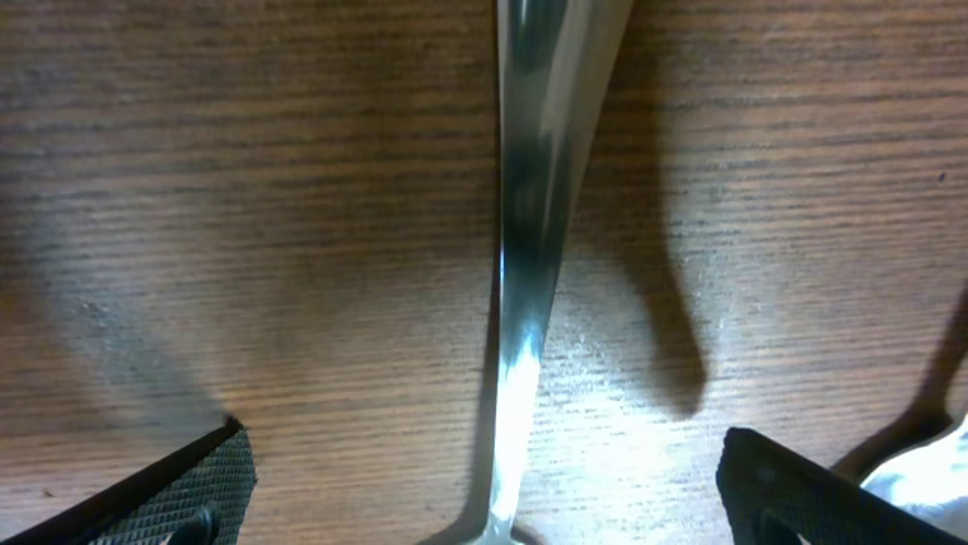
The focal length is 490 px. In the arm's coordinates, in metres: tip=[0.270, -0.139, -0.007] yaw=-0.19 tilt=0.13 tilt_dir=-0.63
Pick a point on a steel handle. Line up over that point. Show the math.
Steel handle: pixel (521, 227)
Where the gripper would land: (475, 430)
Error right in the picture ≈ 0.008 m
Error up in the picture ≈ 0.044 m
Picture right, in the arm's axes = (cos(yaw), sin(yaw)) = (cos(-0.19), sin(-0.19)) = (0.982, -0.189)
Picture up, in the arm's axes = (-sin(yaw), cos(yaw)) = (0.189, 0.982)
Move = error right × picture right + error up × picture up = 0.008 × (0.982, -0.189) + 0.044 × (0.189, 0.982) = (0.016, 0.042) m
New position = tip + move = (0.270, -0.139) + (0.016, 0.042) = (0.286, -0.097) m
Distance to move = √(0.016² + 0.042²) = 0.045 m
Already lined up (within 0.02 m)? 0.045 ≥ 0.02, so no
